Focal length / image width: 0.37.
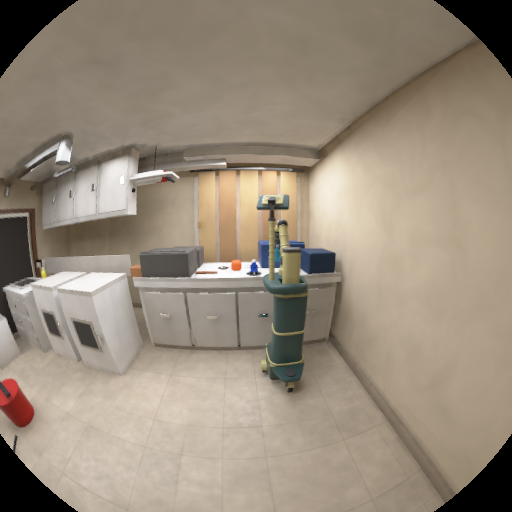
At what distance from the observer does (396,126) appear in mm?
913

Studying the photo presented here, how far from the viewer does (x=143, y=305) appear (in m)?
1.93

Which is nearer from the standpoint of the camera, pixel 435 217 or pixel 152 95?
pixel 435 217

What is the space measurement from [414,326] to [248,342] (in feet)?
5.79

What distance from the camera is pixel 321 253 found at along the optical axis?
2.01 metres

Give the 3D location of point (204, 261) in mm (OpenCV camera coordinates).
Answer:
(-821, 88, 2919)

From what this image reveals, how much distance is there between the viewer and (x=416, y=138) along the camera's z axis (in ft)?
2.52

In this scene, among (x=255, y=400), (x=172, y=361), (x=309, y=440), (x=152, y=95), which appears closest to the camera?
(x=309, y=440)

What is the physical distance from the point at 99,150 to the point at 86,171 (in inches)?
16.66

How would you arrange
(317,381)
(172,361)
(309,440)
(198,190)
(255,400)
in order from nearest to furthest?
(309,440), (255,400), (317,381), (172,361), (198,190)

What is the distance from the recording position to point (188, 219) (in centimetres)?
290.8

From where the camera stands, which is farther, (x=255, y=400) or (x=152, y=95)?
(x=255, y=400)

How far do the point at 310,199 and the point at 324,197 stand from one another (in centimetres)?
55.0

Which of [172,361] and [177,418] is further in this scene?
[172,361]

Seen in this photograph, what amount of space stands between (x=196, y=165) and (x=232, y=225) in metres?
1.08

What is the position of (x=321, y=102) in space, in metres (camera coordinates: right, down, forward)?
(0.587, -1.376, 1.216)

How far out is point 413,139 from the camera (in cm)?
79.8

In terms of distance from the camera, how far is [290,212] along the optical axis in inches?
114.14

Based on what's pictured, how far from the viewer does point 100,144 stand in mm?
1488

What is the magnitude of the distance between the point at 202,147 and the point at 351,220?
2152 mm

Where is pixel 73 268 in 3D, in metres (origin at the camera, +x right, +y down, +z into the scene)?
(-2.872, 0.197, 1.958)

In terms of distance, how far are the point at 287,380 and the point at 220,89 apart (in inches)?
97.60

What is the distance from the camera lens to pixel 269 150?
7.689 ft
